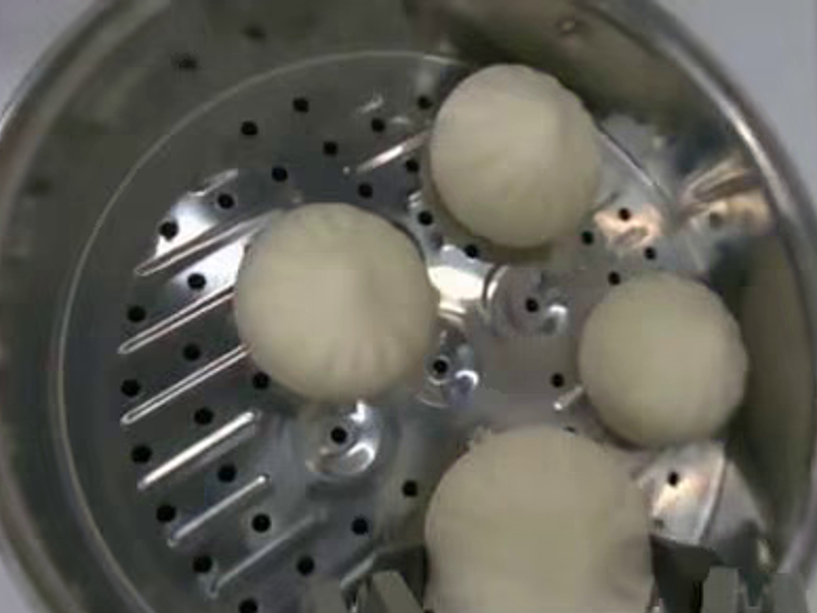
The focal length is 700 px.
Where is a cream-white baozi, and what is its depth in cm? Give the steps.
Location: (335, 298)
Opposite edges: (234, 303), (436, 303)
Span in pixels = 436 - 234 = 202 px
Physical span: about 7.2 cm
Distance from the camera = focal length * physical span / span in pixels = 700 * 7.2 / 202 = 25.0 cm
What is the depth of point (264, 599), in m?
0.257
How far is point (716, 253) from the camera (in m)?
0.313
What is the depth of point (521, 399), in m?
0.301
